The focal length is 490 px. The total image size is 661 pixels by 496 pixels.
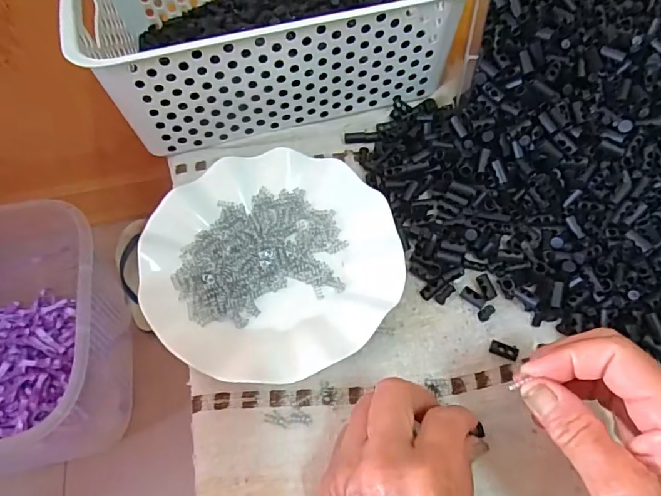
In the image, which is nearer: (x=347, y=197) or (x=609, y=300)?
(x=609, y=300)

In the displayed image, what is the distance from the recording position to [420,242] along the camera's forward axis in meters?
0.368

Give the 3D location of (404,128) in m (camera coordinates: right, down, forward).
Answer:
(0.062, -0.100, 0.407)

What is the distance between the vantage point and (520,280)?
13.96 inches

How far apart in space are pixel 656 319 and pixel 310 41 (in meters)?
0.304

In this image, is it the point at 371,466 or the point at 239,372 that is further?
the point at 239,372

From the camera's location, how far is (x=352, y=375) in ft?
1.077

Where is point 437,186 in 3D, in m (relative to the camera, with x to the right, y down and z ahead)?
(0.086, -0.049, 0.389)

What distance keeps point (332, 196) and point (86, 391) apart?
2.063 feet

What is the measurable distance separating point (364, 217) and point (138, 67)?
192 mm

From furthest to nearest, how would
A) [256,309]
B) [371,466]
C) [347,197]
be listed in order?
[347,197] > [256,309] > [371,466]

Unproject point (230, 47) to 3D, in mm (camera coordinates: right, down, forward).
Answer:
(-71, -142, 344)

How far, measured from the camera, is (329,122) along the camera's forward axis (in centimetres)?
43.5

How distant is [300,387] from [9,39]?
617 millimetres

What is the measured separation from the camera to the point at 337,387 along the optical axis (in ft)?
1.061

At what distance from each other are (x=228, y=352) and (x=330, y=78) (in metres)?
0.229

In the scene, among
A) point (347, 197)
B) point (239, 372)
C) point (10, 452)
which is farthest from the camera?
point (10, 452)

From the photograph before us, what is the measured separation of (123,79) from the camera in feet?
1.124

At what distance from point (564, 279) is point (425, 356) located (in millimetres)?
110

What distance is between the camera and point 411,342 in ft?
1.106

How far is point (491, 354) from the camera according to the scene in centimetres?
33.1

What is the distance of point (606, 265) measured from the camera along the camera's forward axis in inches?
13.11

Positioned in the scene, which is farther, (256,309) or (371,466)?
(256,309)
